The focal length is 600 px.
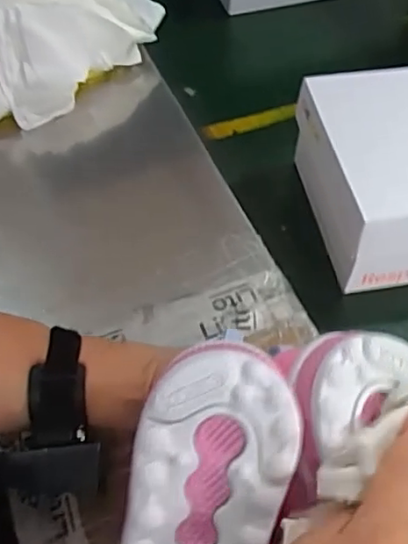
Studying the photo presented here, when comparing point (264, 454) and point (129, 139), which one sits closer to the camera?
point (264, 454)

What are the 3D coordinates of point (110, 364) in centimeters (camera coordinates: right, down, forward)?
(-6.3, 6.2, 41.9)

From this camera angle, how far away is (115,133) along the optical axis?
1037mm

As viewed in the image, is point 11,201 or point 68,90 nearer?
point 68,90

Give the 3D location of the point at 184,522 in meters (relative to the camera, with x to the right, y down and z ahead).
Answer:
(-0.009, 0.124, 0.310)

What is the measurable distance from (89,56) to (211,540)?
0.532 meters

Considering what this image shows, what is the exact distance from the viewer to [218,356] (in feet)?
0.989

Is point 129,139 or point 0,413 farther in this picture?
point 129,139

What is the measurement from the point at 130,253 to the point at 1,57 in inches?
19.23

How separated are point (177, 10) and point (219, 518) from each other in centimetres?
75.5

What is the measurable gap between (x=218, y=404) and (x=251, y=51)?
70.5 cm

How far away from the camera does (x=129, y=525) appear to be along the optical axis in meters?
0.309

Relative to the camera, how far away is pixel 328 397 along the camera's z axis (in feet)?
1.034

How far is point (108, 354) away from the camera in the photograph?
1.394 ft

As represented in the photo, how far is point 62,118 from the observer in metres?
0.695

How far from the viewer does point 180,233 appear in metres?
1.090

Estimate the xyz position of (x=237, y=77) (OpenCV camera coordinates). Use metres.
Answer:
(0.051, -0.295, 0.893)

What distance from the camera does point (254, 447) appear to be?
0.304 m

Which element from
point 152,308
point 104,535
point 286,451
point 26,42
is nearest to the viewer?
point 286,451

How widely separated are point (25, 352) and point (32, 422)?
0.153ft

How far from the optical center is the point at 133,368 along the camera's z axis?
416mm

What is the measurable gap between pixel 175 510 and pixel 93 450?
0.382 ft

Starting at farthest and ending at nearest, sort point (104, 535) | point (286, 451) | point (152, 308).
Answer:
1. point (152, 308)
2. point (104, 535)
3. point (286, 451)
